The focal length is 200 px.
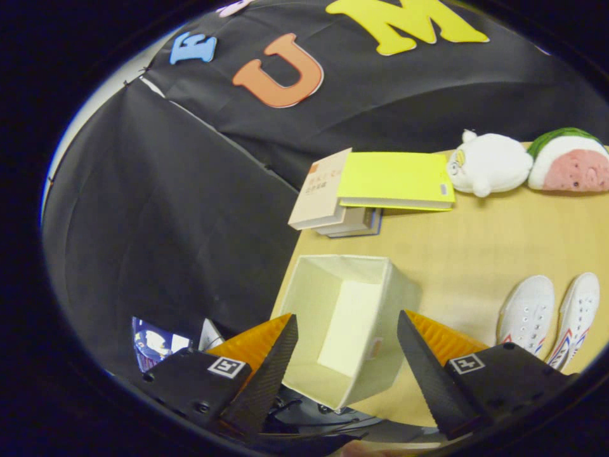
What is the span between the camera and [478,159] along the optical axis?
267 millimetres

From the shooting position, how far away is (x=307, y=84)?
0.473 metres

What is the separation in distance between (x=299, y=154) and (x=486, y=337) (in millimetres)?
865

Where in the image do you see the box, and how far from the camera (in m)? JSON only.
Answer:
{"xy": [341, 329], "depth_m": 0.390}

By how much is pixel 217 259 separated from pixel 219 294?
0.207 m

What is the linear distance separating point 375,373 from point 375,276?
0.198 m

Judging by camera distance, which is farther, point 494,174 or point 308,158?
point 308,158

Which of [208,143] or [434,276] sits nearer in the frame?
[434,276]

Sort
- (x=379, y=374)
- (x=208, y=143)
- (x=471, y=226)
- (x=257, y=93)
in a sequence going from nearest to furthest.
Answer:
(x=379, y=374) → (x=471, y=226) → (x=257, y=93) → (x=208, y=143)

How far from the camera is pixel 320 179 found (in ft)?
1.827

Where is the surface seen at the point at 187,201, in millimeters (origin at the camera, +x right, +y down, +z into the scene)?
(-532, -137, 796)

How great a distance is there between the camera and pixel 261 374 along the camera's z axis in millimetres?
71

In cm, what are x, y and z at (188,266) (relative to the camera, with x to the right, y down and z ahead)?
(-55.6, 19.4, 83.2)

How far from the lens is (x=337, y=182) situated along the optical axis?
49.9cm

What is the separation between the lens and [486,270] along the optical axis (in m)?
0.252

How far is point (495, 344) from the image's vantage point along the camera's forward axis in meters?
0.161

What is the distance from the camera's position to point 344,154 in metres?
0.559

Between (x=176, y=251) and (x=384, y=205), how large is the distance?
87.4 cm
